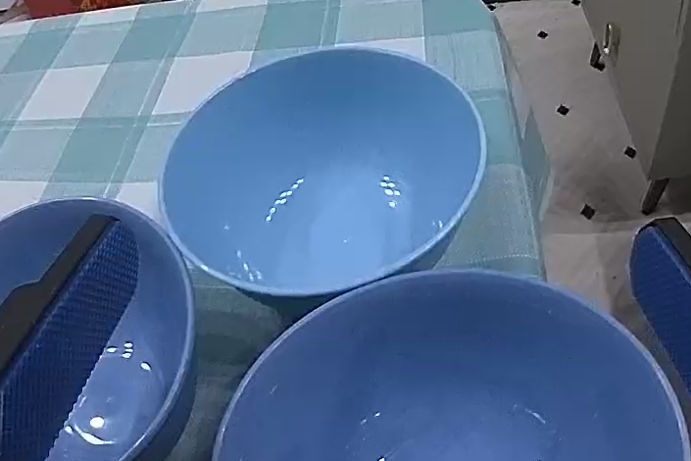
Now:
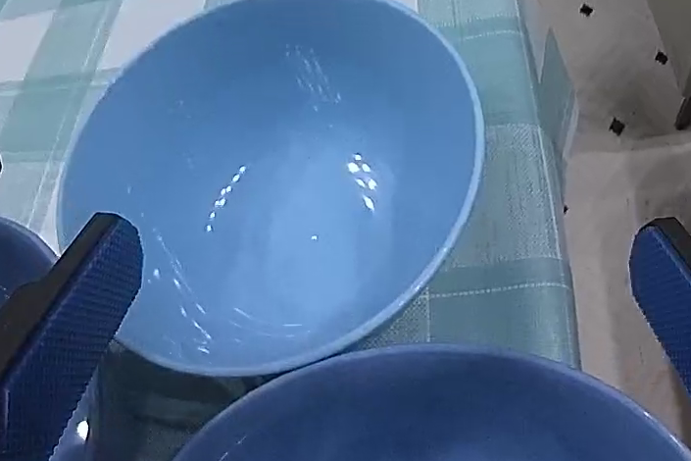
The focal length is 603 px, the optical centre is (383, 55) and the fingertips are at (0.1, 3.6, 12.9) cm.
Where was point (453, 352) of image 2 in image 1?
[465, 274]
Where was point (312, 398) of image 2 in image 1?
[347, 321]
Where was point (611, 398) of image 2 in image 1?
[604, 323]
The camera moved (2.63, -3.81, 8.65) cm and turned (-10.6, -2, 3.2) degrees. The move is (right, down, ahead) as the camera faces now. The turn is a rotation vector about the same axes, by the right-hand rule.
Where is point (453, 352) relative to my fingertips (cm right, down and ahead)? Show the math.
Match in image 1: (465, 274)
Lens distortion: large, but it has little effect on this depth
Without the rotation = (465, 274) rotated by (10.6, 2, -3.2) degrees = (491, 150)
Shift in y = 150 - 352 = -202 px
Pixels from centre = 150 - 55 = 95 px
Depth = (focal length * move down - pixels from centre * move ahead) / shift = (603 * (-3.81) - 95 * 8.65) / (-202) = (-2297.43 - 821.75) / (-202) = -3119.18 / (-202) = 15.4 cm
Right of the camera ~ 2.0 cm
Down from the camera ~ 8.3 cm
From the fingertips = (right, down, depth) - fingertips = (2.0, 8.3, 15.4) - (0.1, 3.6, 12.9) = (1.9, 4.7, 2.5) cm
Would closing now pinch that exact spot? no
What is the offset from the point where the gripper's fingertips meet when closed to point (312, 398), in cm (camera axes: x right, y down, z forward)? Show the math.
Match in image 1: (347, 321)
Lens distortion: too large to triangulate
Depth by eye ~ 14.8 cm
Right of the camera ~ -2.0 cm
Down from the camera ~ 9.6 cm
From the fingertips = (right, down, depth) - fingertips = (-2.0, 9.6, 14.8) - (0.1, 3.6, 12.9) = (-2.1, 6.0, 1.9) cm
Would closing now pinch that exact spot? no
